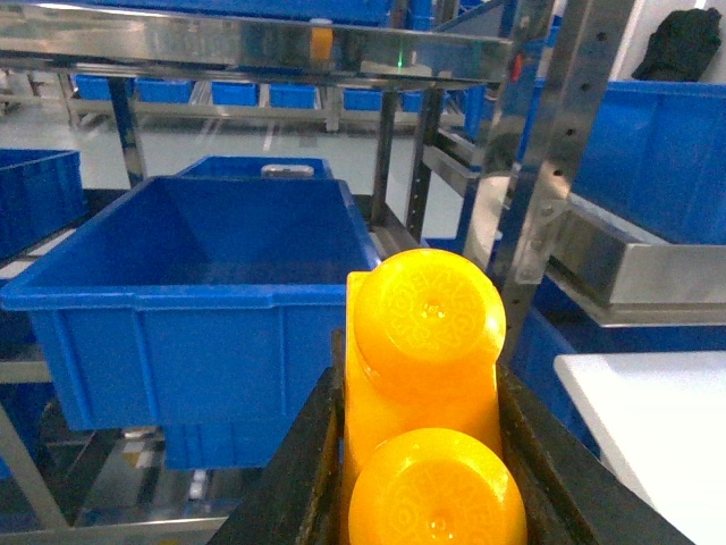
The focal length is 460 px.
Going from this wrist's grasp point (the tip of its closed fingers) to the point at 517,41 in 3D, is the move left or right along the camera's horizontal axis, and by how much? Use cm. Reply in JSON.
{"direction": "right", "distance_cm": 13.5}

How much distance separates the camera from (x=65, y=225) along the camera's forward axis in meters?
1.126

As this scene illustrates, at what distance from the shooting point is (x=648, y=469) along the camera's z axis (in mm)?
464

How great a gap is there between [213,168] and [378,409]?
1266 millimetres

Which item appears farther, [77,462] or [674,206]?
[77,462]

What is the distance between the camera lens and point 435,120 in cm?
116.5

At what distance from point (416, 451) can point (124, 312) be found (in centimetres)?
42.8

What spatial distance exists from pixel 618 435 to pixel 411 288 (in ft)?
1.708

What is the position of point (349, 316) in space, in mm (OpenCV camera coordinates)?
(-4, 7, 87)

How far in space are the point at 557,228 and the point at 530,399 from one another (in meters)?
0.579

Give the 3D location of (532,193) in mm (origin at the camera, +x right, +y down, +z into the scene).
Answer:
(202, -112, 582)

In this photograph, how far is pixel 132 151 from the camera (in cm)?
117.3

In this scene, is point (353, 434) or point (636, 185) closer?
point (353, 434)

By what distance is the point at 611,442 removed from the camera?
492 millimetres

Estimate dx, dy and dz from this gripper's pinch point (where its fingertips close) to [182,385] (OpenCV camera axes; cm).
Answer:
(-20.6, 8.5, 37.1)

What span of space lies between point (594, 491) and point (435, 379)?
1.08 inches

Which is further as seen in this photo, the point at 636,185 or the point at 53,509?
the point at 53,509

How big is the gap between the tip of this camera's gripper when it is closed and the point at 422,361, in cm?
2.8

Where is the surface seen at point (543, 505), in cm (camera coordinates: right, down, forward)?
(2.7, 3.6, 7.3)

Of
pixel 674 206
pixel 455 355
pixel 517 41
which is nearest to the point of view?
pixel 455 355

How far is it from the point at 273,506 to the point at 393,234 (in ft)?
3.715

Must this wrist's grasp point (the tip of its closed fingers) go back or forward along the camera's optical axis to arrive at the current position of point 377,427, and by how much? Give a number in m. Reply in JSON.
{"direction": "back", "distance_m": 0.020}

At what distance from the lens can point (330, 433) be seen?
0.073 m

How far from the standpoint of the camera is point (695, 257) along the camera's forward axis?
1.639 ft

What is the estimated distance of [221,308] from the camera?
43.4 centimetres

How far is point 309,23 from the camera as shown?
41.5 centimetres

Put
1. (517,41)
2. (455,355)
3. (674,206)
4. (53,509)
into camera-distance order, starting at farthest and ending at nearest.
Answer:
(53,509), (674,206), (517,41), (455,355)
